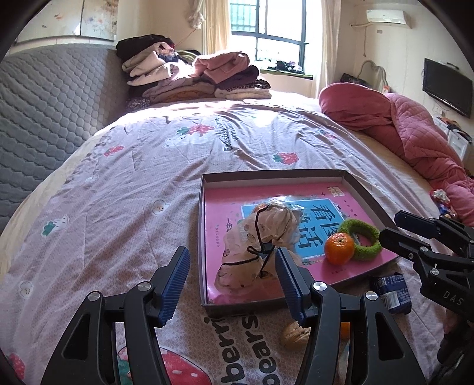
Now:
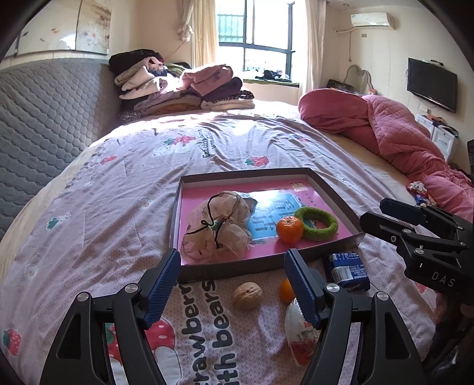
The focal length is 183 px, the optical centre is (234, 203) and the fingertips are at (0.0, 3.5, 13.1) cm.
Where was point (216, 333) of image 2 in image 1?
[262, 379]
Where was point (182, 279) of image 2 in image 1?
[215, 315]
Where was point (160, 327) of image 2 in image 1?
[193, 376]
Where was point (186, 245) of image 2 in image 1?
[223, 277]
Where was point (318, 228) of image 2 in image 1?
[366, 246]
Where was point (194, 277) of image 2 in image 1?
[231, 312]
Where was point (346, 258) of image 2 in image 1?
[394, 281]
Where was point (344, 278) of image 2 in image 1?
[393, 305]
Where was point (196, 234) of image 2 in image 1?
[241, 265]
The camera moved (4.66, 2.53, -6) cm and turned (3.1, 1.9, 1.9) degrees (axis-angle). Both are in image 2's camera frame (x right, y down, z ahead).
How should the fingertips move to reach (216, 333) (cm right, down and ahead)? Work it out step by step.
Same point in image 1: (262, 379)
Lens distortion: too large to triangulate
Depth by eye ≈ 15.9 cm
Right of the camera ≈ -1.9 cm
Down from the camera ≈ 13.9 cm
Offset = (right, down, depth) - fingertips = (-1.9, 13.9, 15.9) - (0.0, 3.5, 13.1) = (-1.9, 10.4, 2.8) cm
Between the fingers? no
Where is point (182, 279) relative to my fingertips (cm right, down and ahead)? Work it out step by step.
Same point in image 1: (215, 315)
Lens distortion: too large to triangulate
Depth by eye ≈ 21.1 cm
Right of the camera ≈ -6.6 cm
Down from the camera ≈ 9.6 cm
Offset = (right, down, depth) - fingertips = (-6.6, 9.6, 21.1) - (0.0, 3.5, 13.1) = (-6.6, 6.1, 8.0) cm
Between the fingers? no
